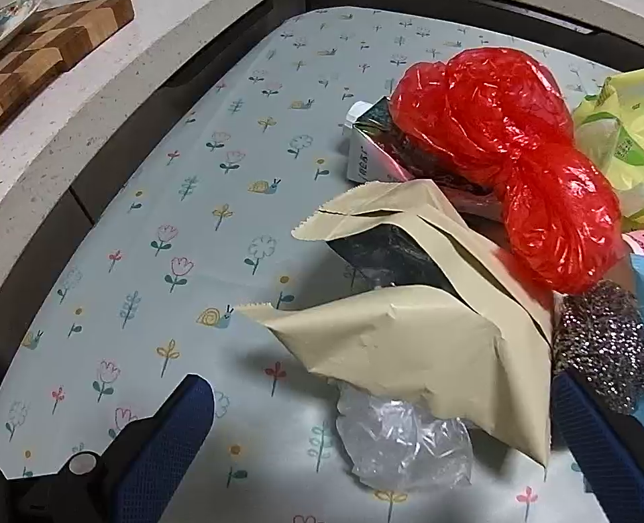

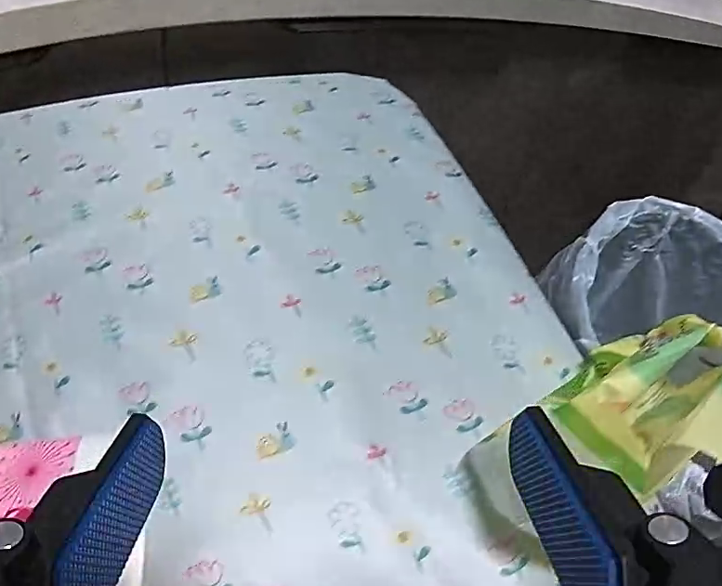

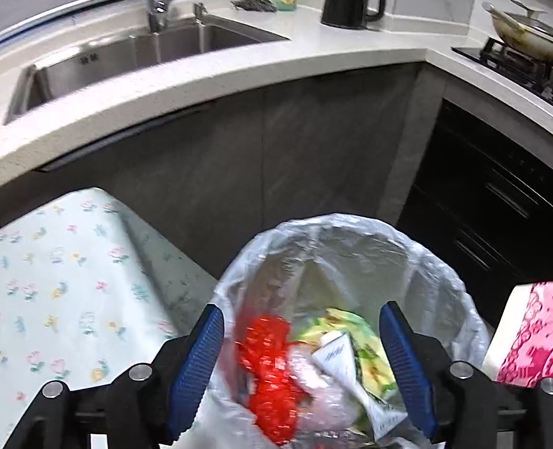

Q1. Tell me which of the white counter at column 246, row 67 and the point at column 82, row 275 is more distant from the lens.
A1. The more distant is the white counter at column 246, row 67.

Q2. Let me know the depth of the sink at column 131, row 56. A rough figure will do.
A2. That's 74 centimetres.

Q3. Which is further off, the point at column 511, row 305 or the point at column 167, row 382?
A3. The point at column 511, row 305 is the farther one.

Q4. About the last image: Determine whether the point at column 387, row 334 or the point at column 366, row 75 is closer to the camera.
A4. The point at column 387, row 334, I think.

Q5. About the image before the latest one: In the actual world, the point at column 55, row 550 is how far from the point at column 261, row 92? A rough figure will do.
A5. That's roughly 42 centimetres.

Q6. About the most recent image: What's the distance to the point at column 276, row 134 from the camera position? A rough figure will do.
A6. About 62 centimetres from the camera.

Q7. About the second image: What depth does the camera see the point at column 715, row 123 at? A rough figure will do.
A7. Roughly 90 centimetres from the viewpoint.

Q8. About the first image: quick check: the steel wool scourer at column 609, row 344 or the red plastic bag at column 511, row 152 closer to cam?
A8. The steel wool scourer, it seems.

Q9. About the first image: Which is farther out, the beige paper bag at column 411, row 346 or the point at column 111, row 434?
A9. I think the point at column 111, row 434.

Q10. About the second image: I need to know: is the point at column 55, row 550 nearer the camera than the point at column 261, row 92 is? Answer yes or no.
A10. yes

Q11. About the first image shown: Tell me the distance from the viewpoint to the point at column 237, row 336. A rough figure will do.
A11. About 21 centimetres.

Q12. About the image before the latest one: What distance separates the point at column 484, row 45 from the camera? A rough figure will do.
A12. Roughly 59 centimetres.

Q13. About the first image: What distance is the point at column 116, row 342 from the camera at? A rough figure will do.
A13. Roughly 21 centimetres.

